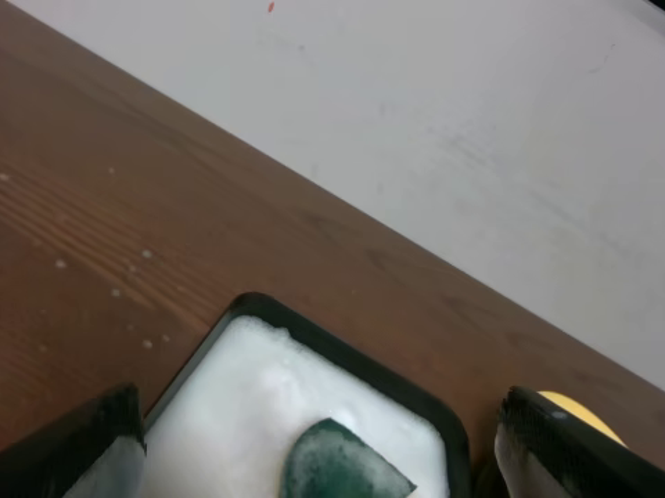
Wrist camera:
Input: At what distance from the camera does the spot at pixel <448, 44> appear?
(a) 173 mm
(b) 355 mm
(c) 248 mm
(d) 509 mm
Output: d
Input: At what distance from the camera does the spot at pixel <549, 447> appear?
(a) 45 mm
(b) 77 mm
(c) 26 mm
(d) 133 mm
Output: b
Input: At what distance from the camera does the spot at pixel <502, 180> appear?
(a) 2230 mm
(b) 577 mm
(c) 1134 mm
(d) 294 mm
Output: b
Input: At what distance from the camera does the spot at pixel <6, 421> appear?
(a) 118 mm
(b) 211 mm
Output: b
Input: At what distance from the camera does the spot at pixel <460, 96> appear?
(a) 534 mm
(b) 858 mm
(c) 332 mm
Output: a
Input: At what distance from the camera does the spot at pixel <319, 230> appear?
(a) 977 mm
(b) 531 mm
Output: b
